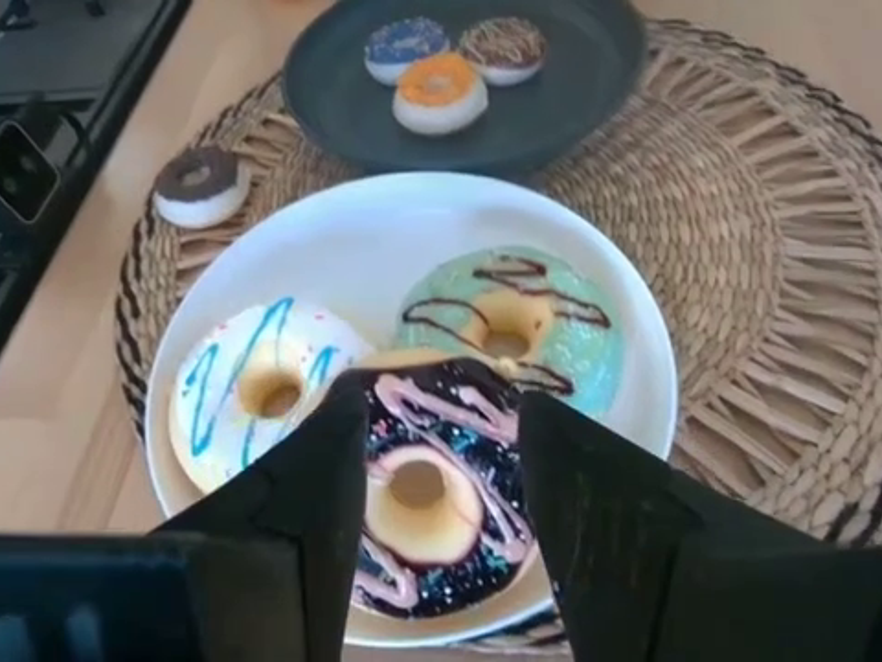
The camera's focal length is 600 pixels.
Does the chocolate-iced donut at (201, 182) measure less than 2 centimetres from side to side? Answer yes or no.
no
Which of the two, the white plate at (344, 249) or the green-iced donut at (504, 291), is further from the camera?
the white plate
